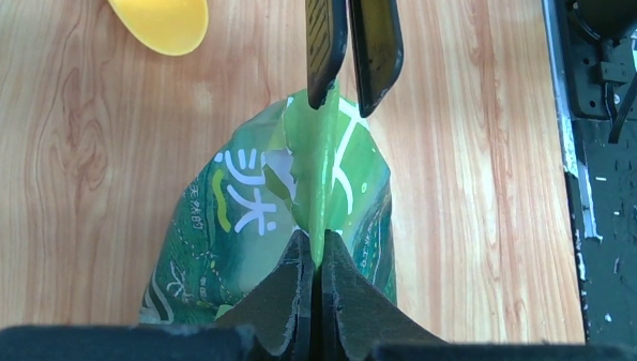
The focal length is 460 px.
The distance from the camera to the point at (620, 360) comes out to 32 mm.
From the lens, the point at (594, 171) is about 390 mm away.
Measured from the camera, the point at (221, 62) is 332 mm away.
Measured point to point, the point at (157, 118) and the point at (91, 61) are 58 mm apart.
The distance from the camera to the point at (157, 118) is 312 mm.
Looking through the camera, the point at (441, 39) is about 385 mm away.
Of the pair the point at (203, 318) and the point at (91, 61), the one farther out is the point at (91, 61).
